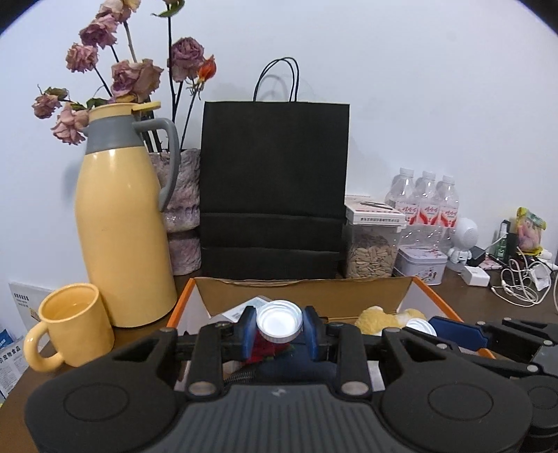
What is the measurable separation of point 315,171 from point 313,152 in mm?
33

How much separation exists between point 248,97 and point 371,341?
0.521 meters

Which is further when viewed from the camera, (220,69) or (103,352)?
(220,69)

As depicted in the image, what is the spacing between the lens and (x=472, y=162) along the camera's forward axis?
513 mm

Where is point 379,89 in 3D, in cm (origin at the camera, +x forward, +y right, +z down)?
(45.9, 22.1, -35.9)

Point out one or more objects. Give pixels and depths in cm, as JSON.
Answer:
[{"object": "yellow mug", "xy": [70, 324], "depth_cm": 21.7}, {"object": "pale yellow plush toy", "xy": [378, 319], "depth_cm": 29.2}]

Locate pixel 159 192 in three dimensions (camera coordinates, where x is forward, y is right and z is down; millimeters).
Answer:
(310, -158, -78)

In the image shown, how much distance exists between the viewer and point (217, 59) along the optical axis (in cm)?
42.8

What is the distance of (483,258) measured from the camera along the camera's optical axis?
0.554 meters

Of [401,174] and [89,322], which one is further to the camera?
[401,174]

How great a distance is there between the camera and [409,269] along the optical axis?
46.7cm

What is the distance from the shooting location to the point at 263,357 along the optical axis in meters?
0.209

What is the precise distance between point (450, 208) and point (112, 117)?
671 millimetres

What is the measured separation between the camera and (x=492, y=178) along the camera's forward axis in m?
0.526

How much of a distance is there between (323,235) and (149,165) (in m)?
0.308

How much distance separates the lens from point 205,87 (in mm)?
452

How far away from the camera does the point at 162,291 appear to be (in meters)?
0.355

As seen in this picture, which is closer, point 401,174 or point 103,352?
point 103,352
